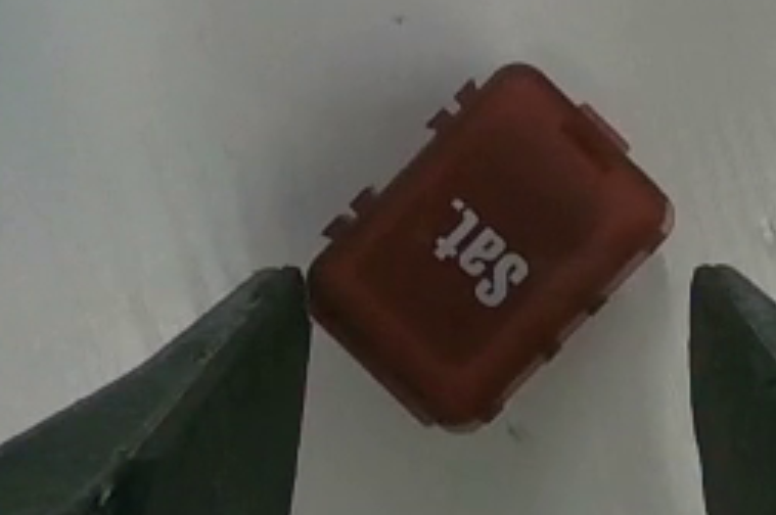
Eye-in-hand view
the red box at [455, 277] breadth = 3 cm
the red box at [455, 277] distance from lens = 14 cm
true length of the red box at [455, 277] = 4 cm
